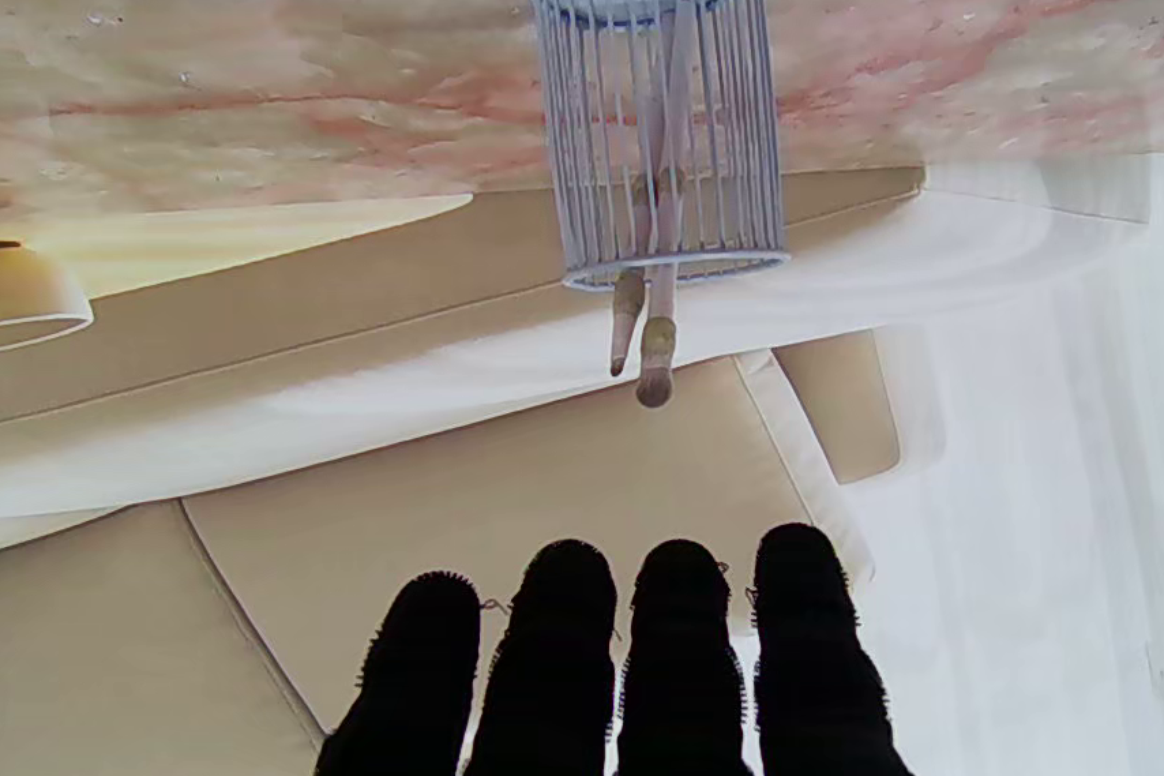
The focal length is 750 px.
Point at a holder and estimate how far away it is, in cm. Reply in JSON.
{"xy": [660, 132], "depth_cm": 25.1}
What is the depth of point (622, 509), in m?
0.569
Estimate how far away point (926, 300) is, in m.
0.647
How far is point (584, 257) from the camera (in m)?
0.246
